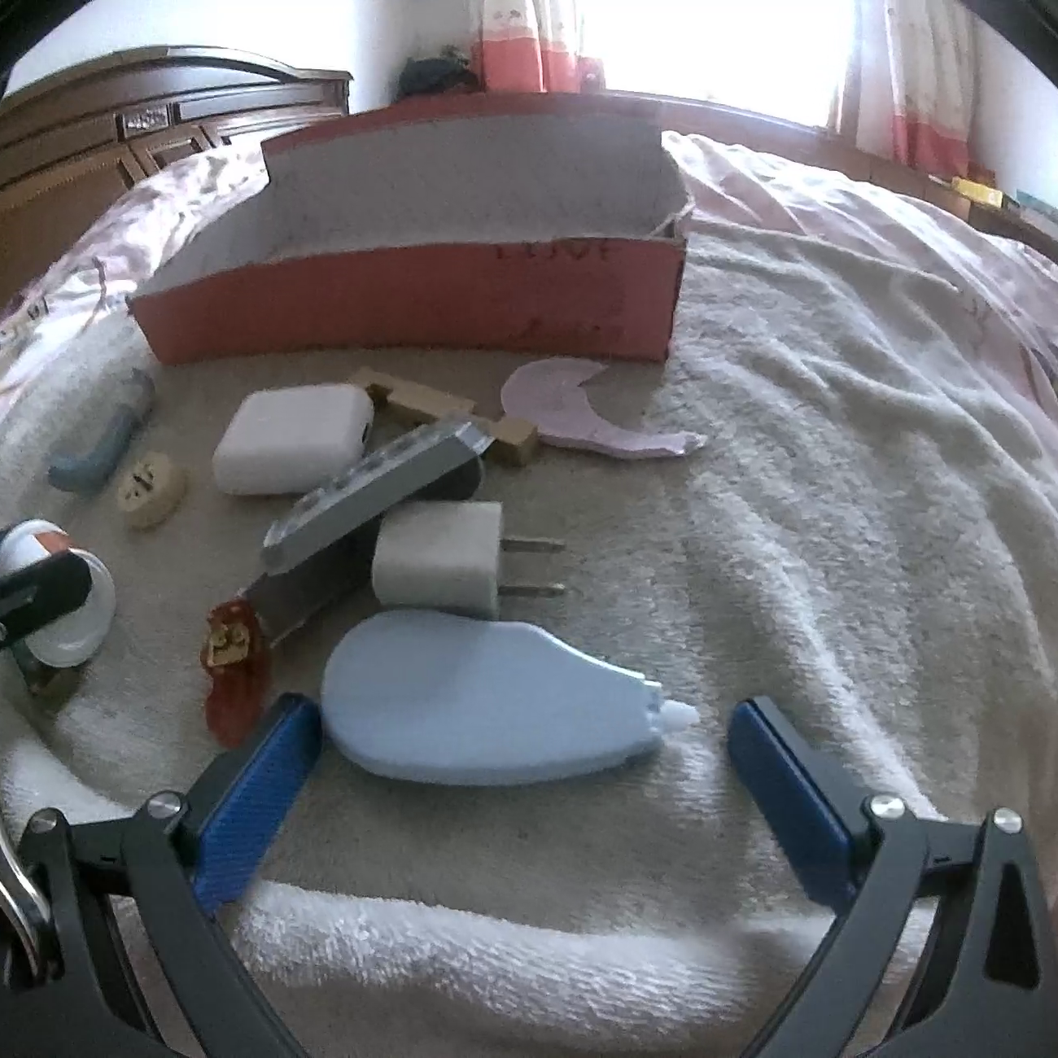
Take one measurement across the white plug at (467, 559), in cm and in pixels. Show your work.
Real size ≈ 2.6 cm
Edge pixels: (467, 502), (467, 615)
Size in the image = 615 - 502 = 113 px
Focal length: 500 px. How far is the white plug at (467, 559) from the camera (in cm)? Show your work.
Distance from the camera = focal length * real size / size in the image = 500 * 2.6 / 113 = 11.5 cm
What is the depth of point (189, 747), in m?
0.108
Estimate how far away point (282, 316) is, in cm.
18.2
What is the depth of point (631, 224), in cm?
25.9
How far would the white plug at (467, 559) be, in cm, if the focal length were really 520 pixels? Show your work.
Distance from the camera = focal length * real size / size in the image = 520 * 2.6 / 113 = 12.0 cm
